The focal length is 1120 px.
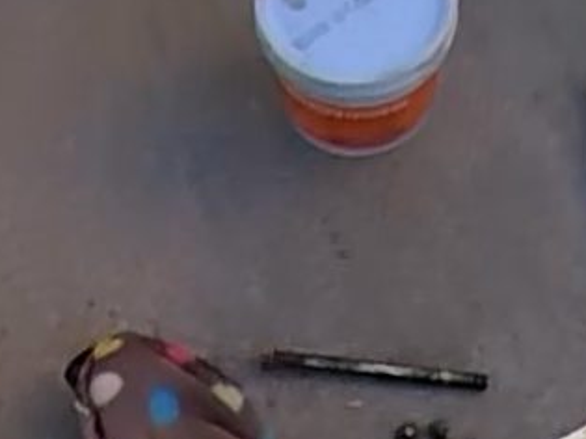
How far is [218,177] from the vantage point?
0.766 meters

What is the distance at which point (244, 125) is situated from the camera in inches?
29.62

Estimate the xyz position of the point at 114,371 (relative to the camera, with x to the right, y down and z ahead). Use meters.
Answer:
(-0.103, 0.088, 0.654)

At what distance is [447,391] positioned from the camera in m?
0.708

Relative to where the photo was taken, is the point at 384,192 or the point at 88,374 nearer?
the point at 88,374

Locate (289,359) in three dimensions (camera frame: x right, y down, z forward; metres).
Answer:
(-0.002, 0.089, 0.714)

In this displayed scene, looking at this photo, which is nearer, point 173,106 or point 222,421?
point 222,421

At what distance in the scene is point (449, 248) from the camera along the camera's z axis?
0.734 m

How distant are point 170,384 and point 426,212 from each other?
20.7 cm

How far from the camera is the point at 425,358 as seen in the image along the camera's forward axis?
711 millimetres

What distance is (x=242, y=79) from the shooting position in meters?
0.764

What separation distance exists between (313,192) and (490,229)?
0.120 meters

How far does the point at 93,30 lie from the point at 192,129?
4.22 inches

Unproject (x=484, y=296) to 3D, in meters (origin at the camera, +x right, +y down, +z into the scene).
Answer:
(0.125, 0.050, 0.727)

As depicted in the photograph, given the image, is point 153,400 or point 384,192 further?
point 384,192

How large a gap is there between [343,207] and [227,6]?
157mm

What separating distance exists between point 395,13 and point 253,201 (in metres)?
0.165

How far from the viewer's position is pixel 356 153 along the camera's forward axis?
75.0cm

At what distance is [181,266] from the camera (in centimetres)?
73.3

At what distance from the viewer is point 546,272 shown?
2.391 feet

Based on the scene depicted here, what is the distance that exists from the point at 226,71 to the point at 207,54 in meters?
0.018
